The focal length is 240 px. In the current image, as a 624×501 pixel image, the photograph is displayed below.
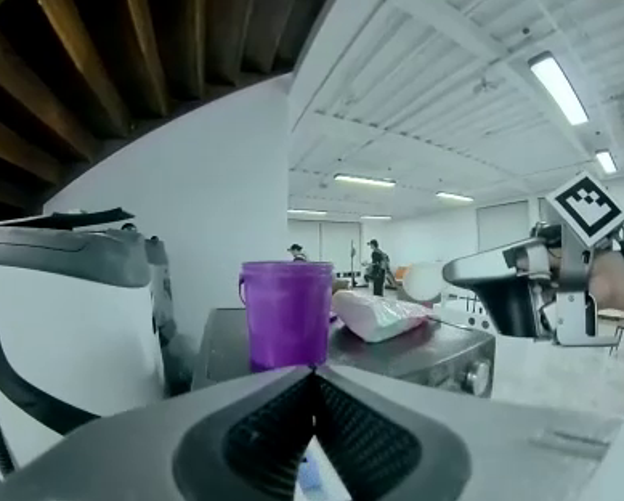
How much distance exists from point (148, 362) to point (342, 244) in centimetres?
539.2

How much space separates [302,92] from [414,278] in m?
2.041

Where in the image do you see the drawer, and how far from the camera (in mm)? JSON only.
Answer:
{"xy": [411, 370], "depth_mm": 344}

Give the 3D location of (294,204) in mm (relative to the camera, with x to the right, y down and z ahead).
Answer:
(-381, -991, 5159)

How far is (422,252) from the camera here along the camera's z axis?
6.213 meters

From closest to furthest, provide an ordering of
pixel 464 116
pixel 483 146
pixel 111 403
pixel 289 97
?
pixel 111 403, pixel 289 97, pixel 464 116, pixel 483 146

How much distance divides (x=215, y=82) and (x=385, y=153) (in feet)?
8.785

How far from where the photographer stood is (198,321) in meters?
1.594

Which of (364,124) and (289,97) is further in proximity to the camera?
(364,124)

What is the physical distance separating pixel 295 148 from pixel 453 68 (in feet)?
7.446

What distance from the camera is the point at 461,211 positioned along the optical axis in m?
5.716

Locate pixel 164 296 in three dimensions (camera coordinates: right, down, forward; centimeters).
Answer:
(-74.9, 23.6, 110.8)

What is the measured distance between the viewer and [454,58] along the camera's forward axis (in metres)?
1.482

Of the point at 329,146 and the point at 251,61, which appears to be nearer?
the point at 251,61

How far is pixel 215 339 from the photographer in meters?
0.474

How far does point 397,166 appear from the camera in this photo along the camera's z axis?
389.2cm

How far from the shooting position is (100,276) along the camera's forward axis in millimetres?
345

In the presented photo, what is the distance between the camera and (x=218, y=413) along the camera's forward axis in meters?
0.067
